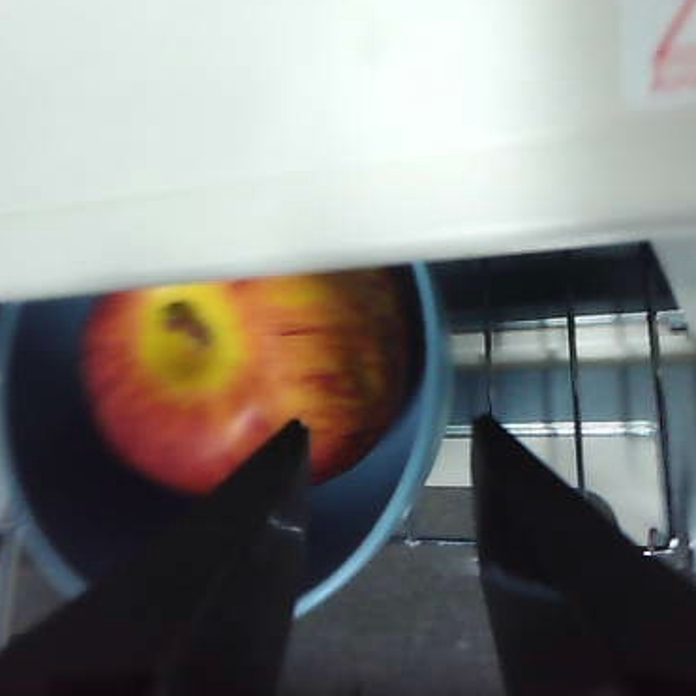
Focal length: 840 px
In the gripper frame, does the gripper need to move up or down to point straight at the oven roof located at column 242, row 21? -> up
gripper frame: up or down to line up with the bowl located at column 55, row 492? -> down
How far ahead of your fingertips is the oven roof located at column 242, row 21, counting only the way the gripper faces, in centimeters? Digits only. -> 1.4
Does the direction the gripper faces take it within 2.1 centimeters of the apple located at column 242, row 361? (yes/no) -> no
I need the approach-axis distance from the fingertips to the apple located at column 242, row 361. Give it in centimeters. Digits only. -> 5.3
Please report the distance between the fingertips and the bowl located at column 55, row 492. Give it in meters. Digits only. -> 0.115
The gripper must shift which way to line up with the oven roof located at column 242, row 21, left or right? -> left
